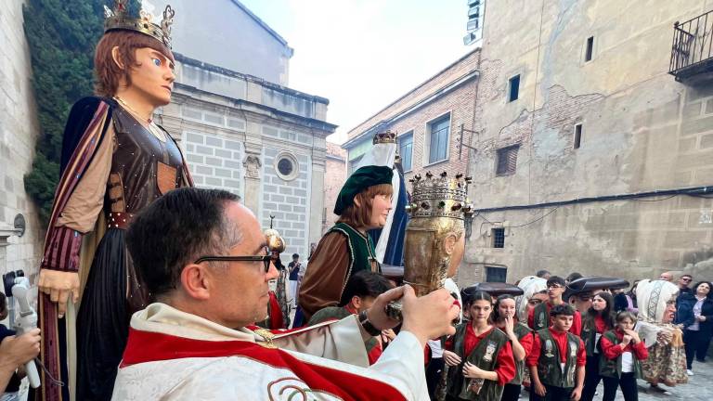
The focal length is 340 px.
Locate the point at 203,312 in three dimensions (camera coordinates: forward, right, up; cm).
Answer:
(112, -51, -37)

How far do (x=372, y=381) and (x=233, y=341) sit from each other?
1.45 feet

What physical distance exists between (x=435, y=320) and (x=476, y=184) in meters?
15.6

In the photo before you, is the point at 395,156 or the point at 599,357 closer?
the point at 395,156

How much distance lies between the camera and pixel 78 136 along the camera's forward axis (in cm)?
196

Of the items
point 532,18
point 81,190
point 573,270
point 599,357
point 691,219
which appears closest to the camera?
point 81,190

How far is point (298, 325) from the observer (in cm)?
290

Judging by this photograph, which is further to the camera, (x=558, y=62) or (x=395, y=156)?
(x=558, y=62)

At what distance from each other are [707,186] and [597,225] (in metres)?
2.83

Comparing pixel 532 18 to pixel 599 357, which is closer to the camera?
pixel 599 357

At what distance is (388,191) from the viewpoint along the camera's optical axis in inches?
106

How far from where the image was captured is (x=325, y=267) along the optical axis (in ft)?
8.23

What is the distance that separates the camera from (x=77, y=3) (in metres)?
7.26

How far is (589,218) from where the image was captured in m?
10.9

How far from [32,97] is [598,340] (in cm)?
1056

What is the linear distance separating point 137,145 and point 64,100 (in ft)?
21.6

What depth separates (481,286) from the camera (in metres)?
5.21

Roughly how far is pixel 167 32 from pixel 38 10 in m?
6.84

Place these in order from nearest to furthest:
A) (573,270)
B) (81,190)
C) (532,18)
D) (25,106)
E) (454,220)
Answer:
1. (454,220)
2. (81,190)
3. (25,106)
4. (573,270)
5. (532,18)

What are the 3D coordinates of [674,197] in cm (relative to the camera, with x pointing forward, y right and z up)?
(894, 847, 9)

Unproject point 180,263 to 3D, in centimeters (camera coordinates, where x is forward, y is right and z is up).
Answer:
(110, -58, -21)

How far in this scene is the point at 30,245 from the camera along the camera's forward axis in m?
5.92

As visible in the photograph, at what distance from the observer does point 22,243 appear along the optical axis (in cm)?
548
